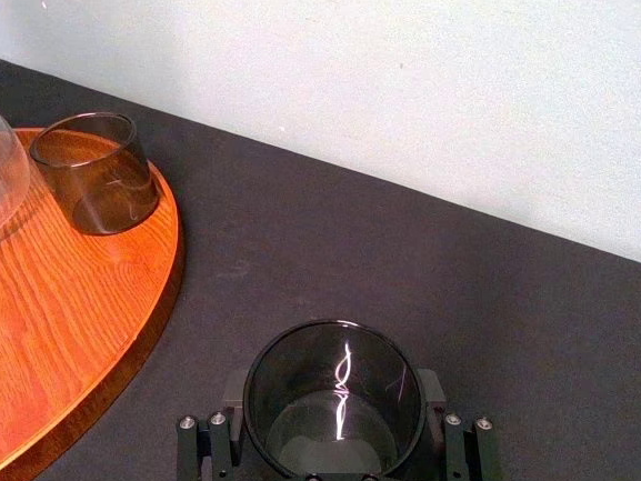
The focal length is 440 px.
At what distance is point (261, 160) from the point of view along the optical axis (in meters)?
0.373

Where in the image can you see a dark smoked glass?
[334,398]

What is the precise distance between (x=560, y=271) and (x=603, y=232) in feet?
0.164

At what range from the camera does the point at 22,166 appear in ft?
1.021

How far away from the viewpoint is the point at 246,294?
0.867 feet

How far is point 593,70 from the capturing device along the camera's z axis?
24.5cm

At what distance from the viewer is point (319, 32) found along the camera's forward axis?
0.316m

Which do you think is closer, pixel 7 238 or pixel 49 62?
pixel 7 238

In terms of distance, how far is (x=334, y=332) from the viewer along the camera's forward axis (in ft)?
0.601

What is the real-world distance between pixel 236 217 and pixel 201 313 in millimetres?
88

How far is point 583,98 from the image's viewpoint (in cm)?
25.6

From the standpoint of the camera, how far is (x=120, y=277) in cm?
27.1

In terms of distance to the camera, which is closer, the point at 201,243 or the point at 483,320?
the point at 483,320

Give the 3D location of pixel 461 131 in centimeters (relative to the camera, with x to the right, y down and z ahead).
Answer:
(9.7, -7.5, 30.5)

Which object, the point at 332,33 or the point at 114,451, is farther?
the point at 332,33

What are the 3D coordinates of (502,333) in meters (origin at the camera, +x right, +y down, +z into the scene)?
(0.101, 0.052, 0.241)

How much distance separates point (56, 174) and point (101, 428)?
156 mm

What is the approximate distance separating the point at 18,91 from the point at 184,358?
436mm
